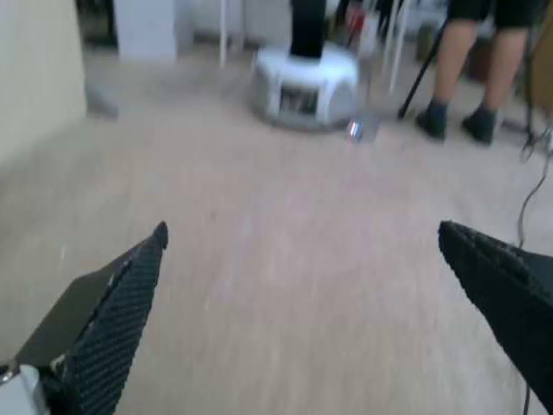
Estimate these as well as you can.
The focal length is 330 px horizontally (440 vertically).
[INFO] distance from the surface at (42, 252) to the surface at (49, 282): 10.7 centimetres
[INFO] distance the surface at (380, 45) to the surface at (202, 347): 271.9 centimetres
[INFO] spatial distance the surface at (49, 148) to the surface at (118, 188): 39.3 centimetres
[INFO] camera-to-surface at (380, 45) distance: 287.9 centimetres
